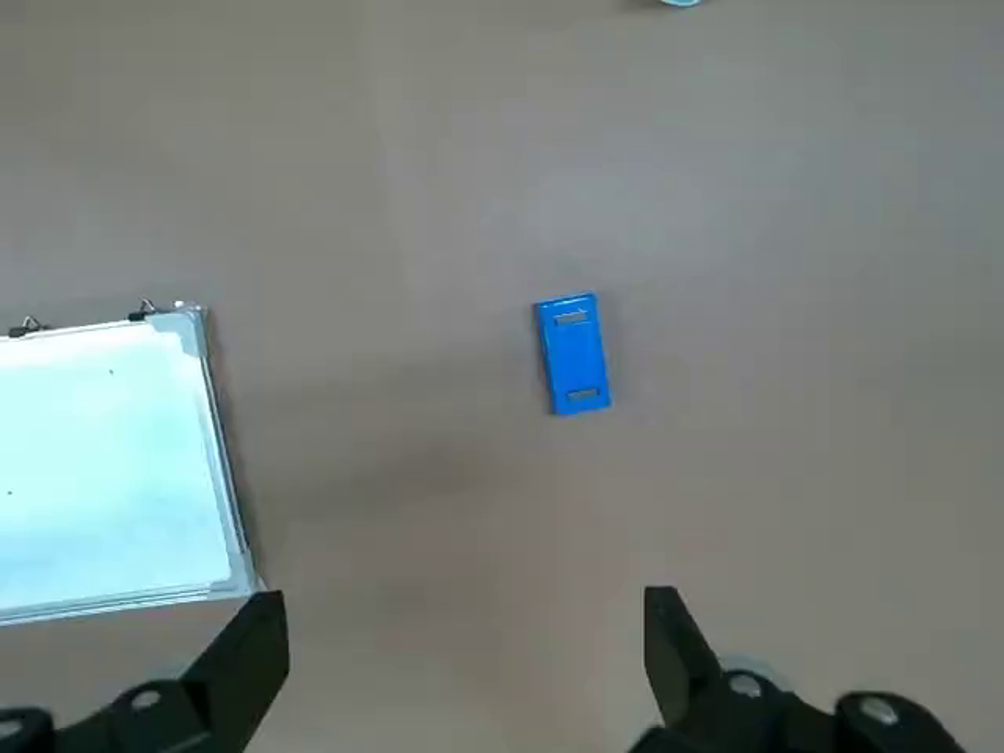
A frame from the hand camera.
Point to the eraser, then give the depth in cm. It may not be in the frame, in which case answer "not visible".
column 571, row 353, 56.4 cm
